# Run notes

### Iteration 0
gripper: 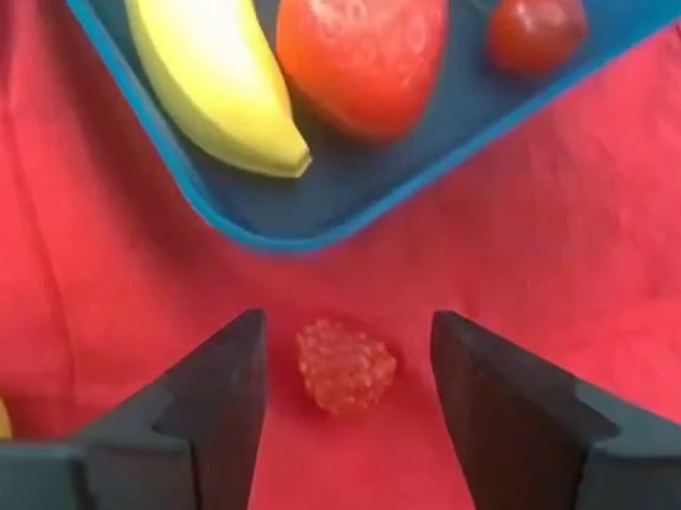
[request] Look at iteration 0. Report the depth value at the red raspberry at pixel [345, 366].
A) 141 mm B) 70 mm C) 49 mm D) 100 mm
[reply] A)
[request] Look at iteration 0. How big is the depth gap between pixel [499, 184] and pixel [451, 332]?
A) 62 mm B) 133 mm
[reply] A)

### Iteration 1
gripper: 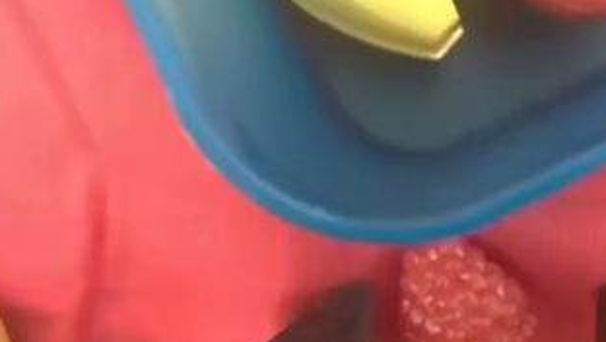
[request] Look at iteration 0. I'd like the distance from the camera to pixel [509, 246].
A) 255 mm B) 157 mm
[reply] B)
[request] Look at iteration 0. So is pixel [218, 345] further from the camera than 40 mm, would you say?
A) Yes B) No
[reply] A)
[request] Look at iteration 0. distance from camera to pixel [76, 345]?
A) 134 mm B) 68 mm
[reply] A)
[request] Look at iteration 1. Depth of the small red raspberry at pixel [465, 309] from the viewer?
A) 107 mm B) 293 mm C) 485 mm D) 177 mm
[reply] A)
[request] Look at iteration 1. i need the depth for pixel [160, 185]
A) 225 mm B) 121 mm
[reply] B)
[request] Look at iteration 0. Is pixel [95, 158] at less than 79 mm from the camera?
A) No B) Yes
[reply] A)
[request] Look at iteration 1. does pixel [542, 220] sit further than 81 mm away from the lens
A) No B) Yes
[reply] B)
